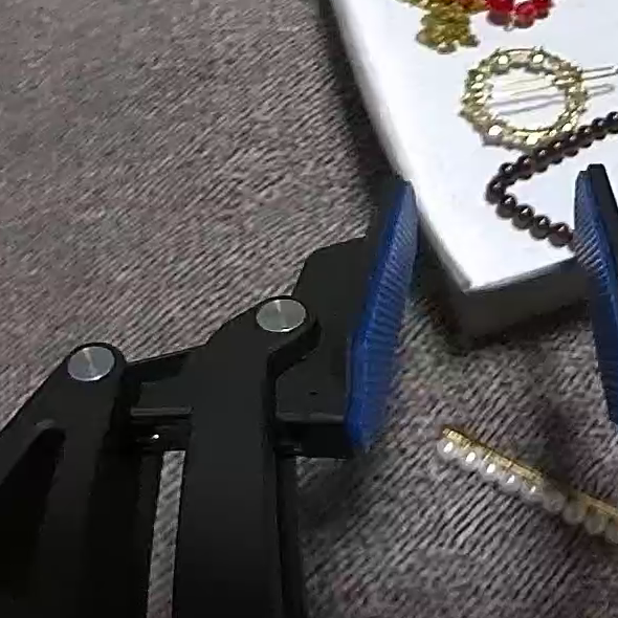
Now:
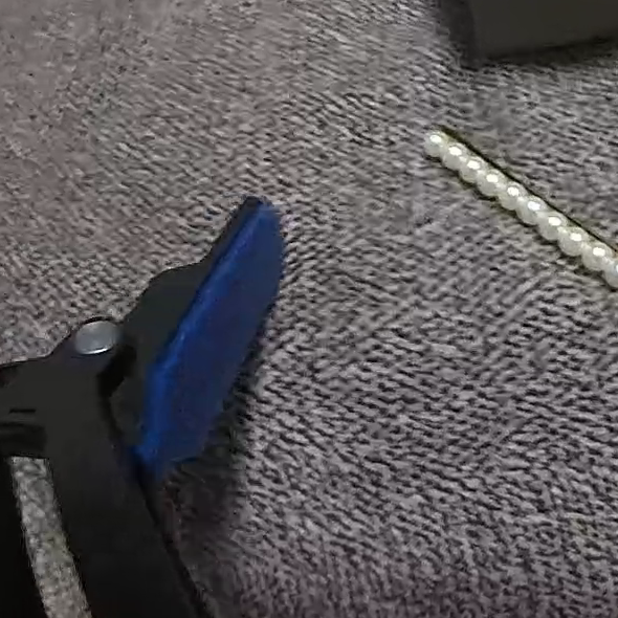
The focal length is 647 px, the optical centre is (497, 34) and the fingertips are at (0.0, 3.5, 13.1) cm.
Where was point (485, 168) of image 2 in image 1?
[502, 468]
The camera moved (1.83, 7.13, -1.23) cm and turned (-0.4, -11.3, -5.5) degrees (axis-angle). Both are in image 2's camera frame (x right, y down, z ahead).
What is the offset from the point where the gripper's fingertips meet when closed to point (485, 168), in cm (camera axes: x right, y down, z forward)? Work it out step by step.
Match in image 1: (502, 468)
Lens distortion: too large to triangulate
Depth ≈ 13.7 cm
Right of the camera = (x - centre x) · depth / focal length = (485 - 497) · 13.7 / 647 = -0.3 cm
Down from the camera = (y - centre y) · depth / focal length = (168 - 34) · 13.7 / 647 = 2.8 cm
From the fingertips = (right, down, depth) - fingertips = (-0.3, 2.8, 13.7) - (0.0, 3.5, 13.1) = (-0.3, -0.7, 0.6) cm
Is that point where the fingertips would close? maybe
